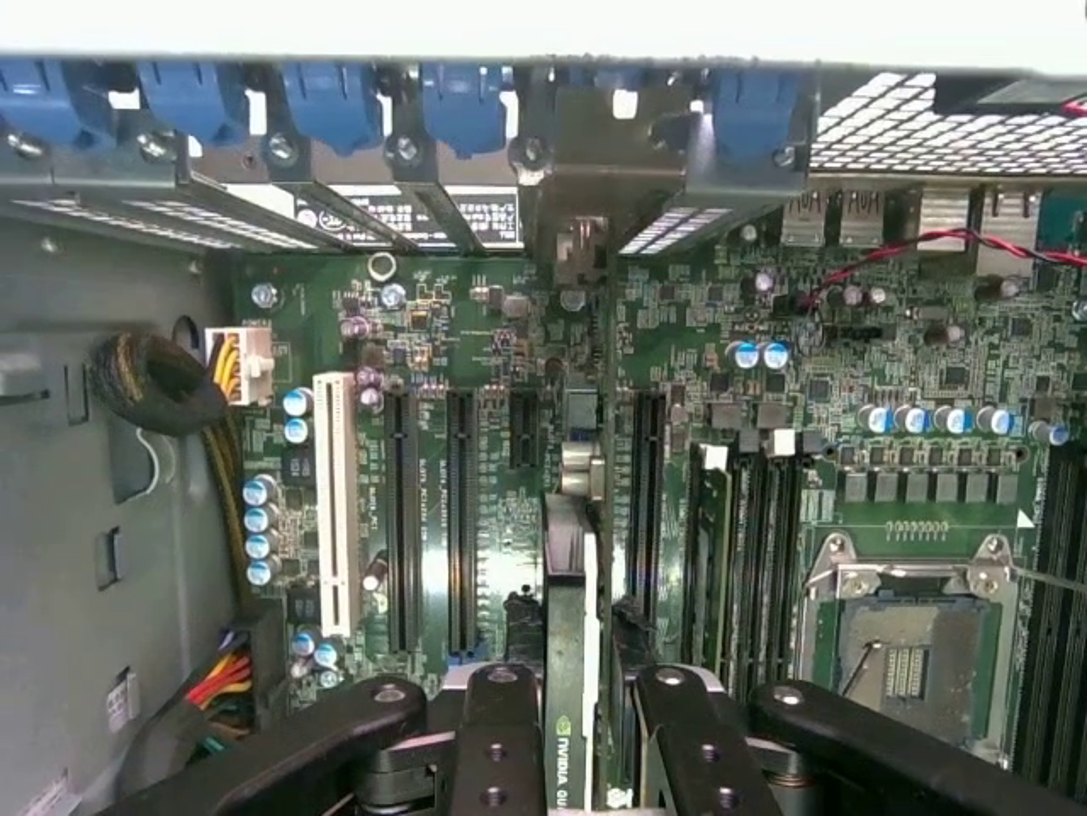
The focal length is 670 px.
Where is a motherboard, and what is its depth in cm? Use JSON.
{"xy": [802, 459], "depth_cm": 21.2}
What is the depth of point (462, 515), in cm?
22.5
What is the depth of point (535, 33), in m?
0.067
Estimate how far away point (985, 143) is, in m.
0.147
